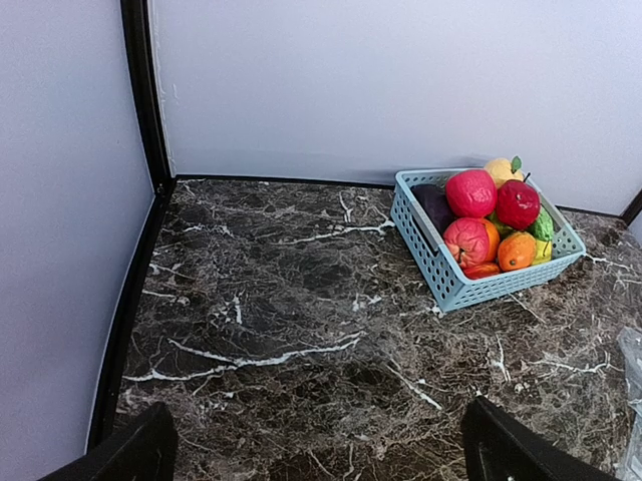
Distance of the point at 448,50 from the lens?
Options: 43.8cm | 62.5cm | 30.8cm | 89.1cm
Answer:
43.8cm
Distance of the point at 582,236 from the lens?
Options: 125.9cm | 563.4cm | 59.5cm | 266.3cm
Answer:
59.5cm
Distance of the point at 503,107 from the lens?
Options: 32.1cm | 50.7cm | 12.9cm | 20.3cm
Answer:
50.7cm
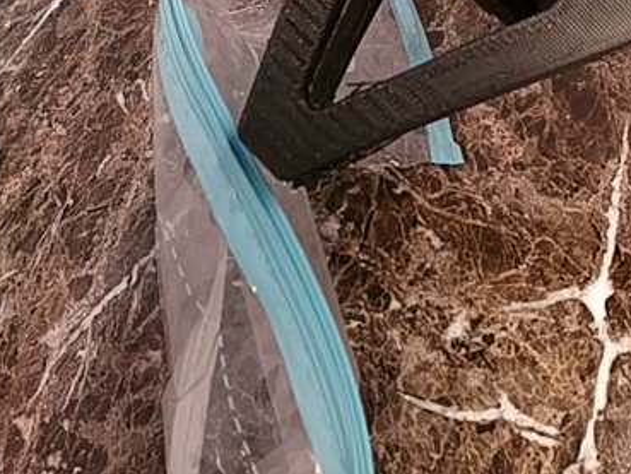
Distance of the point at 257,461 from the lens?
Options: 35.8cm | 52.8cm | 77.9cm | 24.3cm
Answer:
24.3cm
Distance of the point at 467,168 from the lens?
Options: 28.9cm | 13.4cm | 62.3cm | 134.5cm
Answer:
28.9cm
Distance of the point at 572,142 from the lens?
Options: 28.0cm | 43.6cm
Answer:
28.0cm
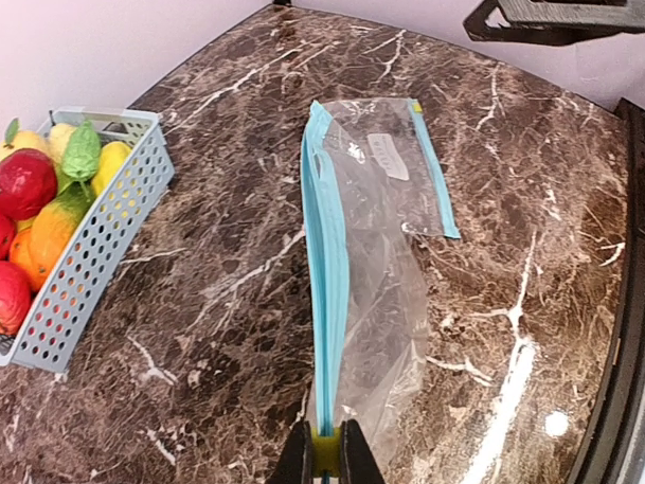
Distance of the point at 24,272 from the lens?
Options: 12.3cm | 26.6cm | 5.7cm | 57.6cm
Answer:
26.6cm
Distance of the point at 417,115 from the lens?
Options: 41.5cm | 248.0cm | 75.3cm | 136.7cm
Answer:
41.5cm
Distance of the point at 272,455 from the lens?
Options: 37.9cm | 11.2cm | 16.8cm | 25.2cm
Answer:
25.2cm
